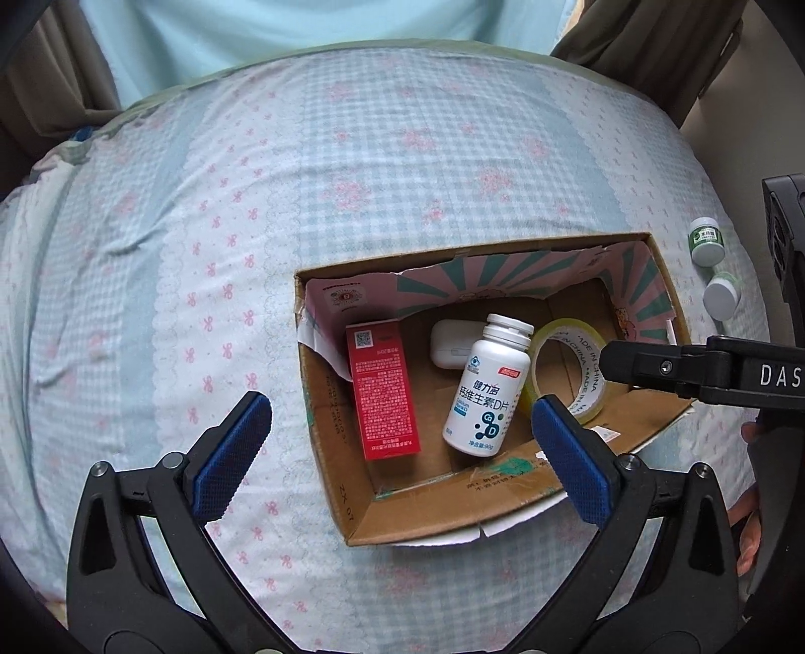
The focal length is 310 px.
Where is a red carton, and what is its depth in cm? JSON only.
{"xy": [384, 403], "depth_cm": 21.8}
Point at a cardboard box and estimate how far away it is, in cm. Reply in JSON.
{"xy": [440, 489], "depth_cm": 20.0}
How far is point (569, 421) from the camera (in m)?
0.086
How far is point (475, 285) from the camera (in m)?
0.251
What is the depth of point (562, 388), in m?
0.270
